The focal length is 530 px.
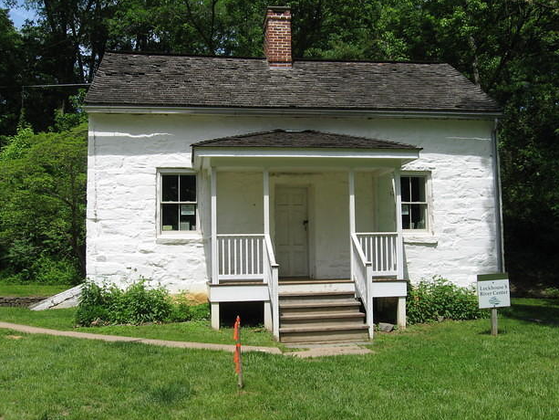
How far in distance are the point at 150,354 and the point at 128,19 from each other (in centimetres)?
2270

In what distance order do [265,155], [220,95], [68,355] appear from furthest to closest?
[220,95]
[265,155]
[68,355]

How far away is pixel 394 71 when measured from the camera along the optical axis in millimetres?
13976

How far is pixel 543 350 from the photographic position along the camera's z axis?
7931mm

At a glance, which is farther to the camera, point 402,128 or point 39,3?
point 39,3

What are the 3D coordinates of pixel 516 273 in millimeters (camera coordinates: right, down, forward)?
(8615, 2302, 19198)

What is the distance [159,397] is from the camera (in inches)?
225

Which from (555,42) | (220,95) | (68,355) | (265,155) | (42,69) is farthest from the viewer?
(42,69)

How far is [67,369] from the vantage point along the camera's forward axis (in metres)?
6.74

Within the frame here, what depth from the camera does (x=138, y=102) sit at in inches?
439

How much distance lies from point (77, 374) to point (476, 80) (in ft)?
60.3

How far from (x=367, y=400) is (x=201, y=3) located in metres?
23.7

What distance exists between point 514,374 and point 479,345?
1717mm

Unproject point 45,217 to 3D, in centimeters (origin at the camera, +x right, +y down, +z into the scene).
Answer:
(-775, 26, 1740)

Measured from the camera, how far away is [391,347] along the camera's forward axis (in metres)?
8.67

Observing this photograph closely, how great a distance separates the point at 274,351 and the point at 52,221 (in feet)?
40.3

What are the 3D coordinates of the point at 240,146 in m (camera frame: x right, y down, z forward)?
(-0.74, -1.20, 9.99)

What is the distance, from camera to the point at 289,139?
10608mm

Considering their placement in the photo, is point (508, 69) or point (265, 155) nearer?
point (265, 155)

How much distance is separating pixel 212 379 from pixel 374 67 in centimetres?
1032

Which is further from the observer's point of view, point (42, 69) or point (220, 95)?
point (42, 69)

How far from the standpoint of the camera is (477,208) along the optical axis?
487 inches

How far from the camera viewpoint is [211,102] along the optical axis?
1154cm
